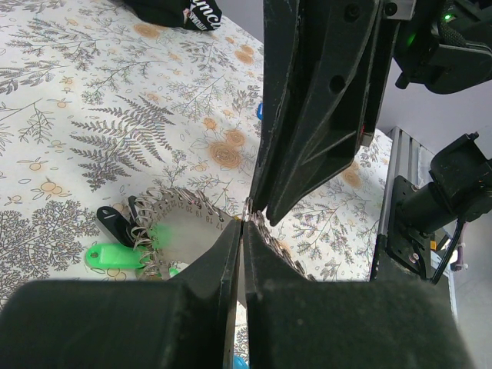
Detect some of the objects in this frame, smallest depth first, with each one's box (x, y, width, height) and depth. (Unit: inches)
1. green plastic handle: [85, 244, 59, 25]; 9.3 in
2. black plastic handle: [96, 206, 38, 42]; 10.0 in
3. black plastic handle: [128, 196, 10, 27]; 10.7 in

